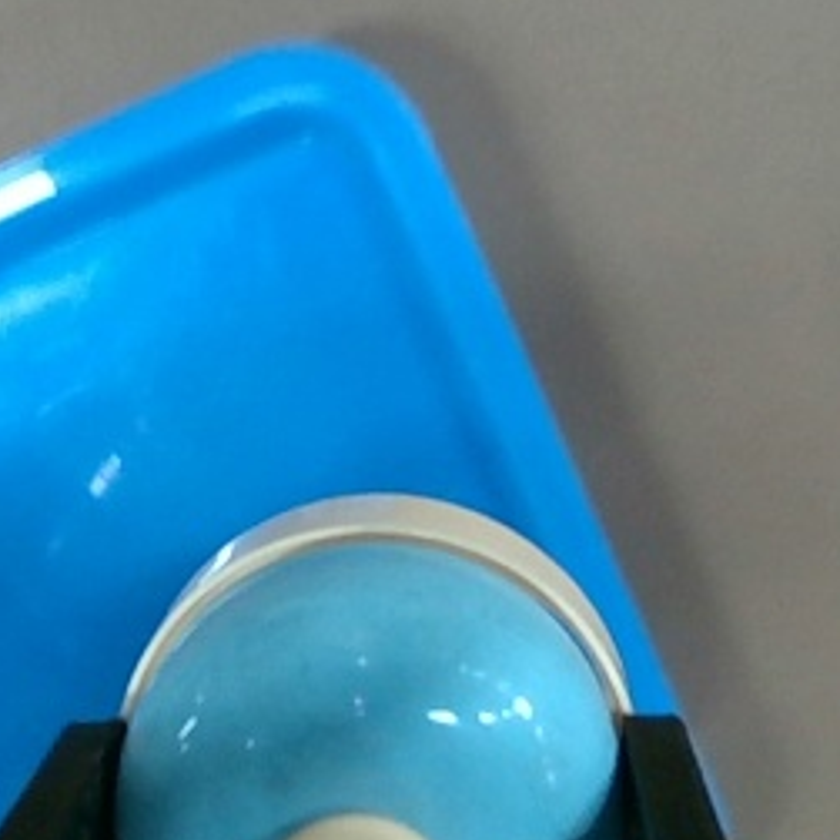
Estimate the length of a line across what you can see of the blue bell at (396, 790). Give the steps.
Real size ≈ 5.4 cm
Edge pixels: (122, 780), (617, 799)
Size in pixels = sqrt((617 - 122)^2 + (799 - 780)^2) = 495 px
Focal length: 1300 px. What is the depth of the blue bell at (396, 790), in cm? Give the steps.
Distance = focal length * real size / size in pixels = 1300 * 5.4 / 495 = 14.2 cm
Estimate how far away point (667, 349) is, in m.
0.348
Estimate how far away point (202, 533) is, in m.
0.371
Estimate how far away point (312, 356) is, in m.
0.358
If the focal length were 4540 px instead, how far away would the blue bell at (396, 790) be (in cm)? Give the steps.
Distance = focal length * real size / size in pixels = 4540 * 5.4 / 495 = 49.5 cm
